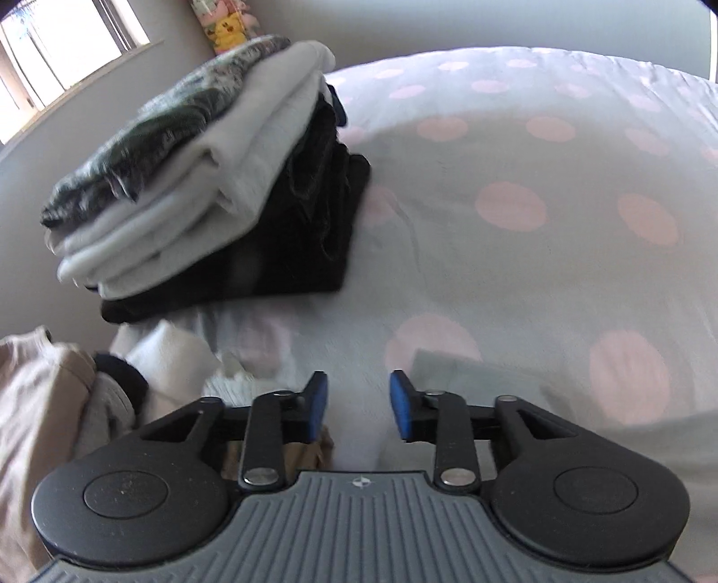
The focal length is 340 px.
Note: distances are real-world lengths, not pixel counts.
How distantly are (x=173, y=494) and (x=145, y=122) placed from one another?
0.173 meters

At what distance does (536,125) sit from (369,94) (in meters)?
0.337

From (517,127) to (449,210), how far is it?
0.191 meters

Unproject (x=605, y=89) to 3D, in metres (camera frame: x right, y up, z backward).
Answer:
(0.443, 0.384, -0.392)

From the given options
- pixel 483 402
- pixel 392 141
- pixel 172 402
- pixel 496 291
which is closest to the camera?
pixel 172 402

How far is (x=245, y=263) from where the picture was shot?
0.884 feet

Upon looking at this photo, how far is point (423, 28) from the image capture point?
1.145 metres

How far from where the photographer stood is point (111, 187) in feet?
0.511

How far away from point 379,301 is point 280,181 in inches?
4.82

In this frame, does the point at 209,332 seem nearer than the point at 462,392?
No

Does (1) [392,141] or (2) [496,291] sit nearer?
(2) [496,291]

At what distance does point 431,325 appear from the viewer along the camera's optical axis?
24.7 cm

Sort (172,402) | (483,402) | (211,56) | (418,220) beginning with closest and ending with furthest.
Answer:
(172,402)
(483,402)
(418,220)
(211,56)

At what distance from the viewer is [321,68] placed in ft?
1.042

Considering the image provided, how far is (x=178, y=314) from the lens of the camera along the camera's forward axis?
0.344 metres

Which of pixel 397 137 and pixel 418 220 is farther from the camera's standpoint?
pixel 397 137

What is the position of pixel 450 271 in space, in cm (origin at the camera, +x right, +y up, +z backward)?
(7.3, 2.4, -26.9)

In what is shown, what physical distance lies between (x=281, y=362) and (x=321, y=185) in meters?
0.152

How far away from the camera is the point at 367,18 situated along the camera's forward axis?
1.160m

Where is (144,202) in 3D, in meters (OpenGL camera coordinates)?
(-0.130, 0.058, -0.164)

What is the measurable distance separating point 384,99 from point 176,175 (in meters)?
0.490

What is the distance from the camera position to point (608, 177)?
27.3cm

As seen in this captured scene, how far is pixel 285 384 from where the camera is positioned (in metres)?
0.254
